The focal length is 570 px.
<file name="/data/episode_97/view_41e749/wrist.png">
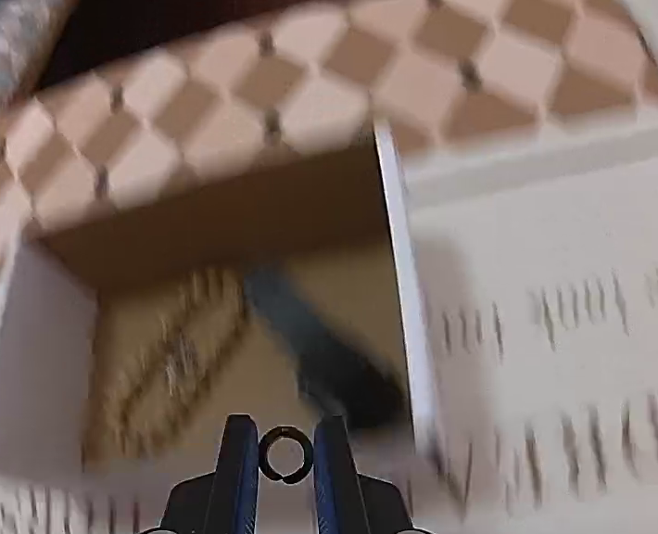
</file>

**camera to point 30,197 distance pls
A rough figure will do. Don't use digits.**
Fifteen inches

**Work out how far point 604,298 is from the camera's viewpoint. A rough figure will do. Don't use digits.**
Nine inches

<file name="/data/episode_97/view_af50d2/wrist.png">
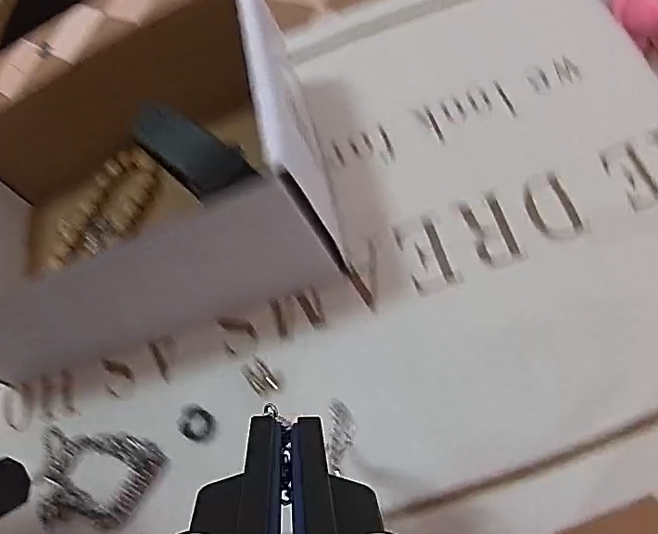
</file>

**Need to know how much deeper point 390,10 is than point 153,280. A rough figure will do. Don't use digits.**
Four inches

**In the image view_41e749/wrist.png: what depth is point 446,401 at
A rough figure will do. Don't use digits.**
Nine inches

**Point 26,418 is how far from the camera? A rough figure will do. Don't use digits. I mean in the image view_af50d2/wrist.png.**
Ten inches

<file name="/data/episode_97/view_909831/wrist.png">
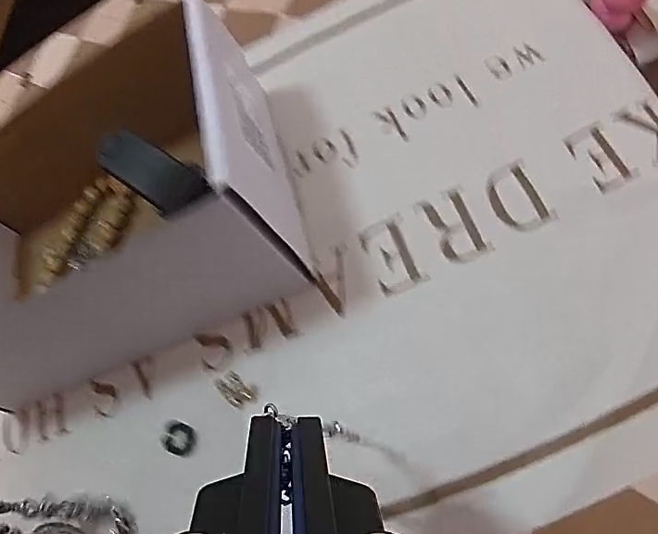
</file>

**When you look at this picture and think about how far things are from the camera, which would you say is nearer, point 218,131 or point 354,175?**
Point 218,131

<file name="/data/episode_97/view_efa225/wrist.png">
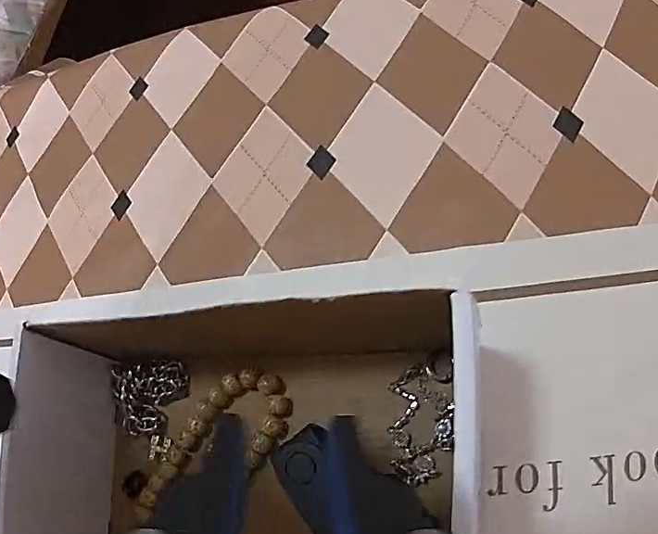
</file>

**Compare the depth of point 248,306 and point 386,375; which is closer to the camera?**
Point 248,306

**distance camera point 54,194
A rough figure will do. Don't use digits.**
Thirteen inches

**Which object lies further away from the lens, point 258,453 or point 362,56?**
Point 362,56

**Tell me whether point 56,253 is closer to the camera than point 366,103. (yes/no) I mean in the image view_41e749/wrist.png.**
Yes

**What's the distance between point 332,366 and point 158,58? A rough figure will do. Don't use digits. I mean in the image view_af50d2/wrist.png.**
Six inches

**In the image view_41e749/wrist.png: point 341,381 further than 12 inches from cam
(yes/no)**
No

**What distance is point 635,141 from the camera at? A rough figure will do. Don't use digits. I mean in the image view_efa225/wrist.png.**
Nine inches

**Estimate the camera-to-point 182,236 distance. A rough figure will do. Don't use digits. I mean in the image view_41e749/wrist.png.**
Ten inches

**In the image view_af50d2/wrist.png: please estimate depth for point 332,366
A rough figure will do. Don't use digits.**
Eight inches

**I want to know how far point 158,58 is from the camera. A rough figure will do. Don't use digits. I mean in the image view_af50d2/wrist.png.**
Ten inches

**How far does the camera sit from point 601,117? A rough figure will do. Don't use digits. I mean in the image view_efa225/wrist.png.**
Nine inches

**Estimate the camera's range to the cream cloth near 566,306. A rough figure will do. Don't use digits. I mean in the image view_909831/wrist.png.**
Seven inches

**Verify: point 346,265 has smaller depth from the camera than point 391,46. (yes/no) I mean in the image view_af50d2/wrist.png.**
Yes

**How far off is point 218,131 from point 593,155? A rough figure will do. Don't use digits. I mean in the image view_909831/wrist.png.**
Six inches

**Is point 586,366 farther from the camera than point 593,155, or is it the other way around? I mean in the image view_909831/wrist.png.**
Point 593,155

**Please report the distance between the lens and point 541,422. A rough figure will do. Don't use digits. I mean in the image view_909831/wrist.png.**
Seven inches

